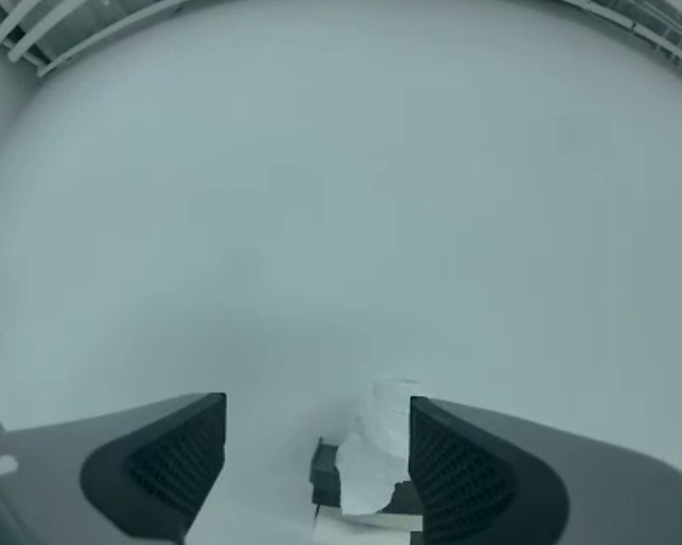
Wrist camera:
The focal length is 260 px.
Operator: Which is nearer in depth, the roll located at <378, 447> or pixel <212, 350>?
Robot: The roll located at <378, 447> is closest.
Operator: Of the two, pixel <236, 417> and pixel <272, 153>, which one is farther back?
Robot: Pixel <272, 153> sits farther back.
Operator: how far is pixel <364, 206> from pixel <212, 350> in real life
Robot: Approximately 31.8 centimeters.
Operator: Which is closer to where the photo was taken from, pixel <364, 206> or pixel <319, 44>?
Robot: The nearer one is pixel <364, 206>.
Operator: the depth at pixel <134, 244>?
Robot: That's 41.3 centimeters.
